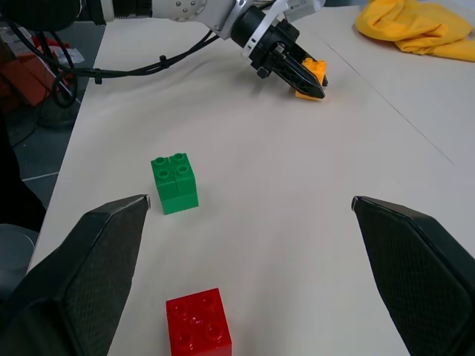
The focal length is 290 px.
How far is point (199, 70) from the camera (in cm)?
43.3
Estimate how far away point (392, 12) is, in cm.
55.5
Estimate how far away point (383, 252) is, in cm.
8.3
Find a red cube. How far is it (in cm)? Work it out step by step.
Location: (198, 331)
Endpoints: (168, 329), (226, 321)
Size in the image = √((226 - 168)² + (329 - 321)²) = 59 px
Physical size ≈ 3.0 cm
Distance = focal length × physical size / size in the image = 290 × 3.0 / 59 = 14.7 cm
